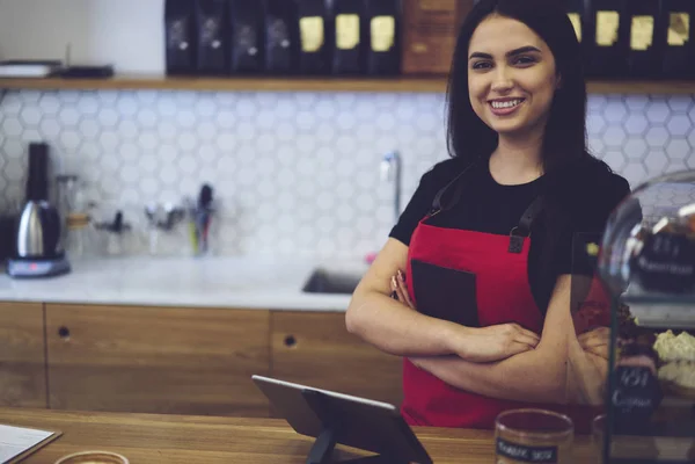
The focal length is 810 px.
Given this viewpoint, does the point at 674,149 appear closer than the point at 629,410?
No

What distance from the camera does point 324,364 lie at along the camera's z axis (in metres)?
2.60

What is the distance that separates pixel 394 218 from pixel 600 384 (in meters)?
1.93

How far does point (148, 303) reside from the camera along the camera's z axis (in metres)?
2.61

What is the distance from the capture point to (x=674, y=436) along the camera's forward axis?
3.77ft

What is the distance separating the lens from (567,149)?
179 centimetres

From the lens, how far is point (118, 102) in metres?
3.18

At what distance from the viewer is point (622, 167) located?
3.06 metres

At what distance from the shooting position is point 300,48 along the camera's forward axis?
2865 mm

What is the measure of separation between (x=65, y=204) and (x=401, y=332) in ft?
6.28

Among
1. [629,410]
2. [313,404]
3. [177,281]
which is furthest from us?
[177,281]

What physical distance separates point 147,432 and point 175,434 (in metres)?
0.06

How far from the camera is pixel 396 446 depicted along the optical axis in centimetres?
127

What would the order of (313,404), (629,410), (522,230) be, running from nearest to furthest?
(629,410) < (313,404) < (522,230)

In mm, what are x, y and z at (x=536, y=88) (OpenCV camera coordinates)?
(406, -307, 1745)

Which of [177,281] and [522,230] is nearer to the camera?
[522,230]

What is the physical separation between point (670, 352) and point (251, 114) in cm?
224

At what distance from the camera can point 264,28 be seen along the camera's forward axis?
2.89 meters

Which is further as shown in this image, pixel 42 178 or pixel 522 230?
pixel 42 178

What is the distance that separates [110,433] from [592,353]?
875 mm

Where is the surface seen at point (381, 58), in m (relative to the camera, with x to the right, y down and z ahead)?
(0.12, -0.60, 2.80)

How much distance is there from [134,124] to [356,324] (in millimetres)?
1688

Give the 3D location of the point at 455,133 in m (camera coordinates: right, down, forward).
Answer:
(0.26, -0.24, 1.98)
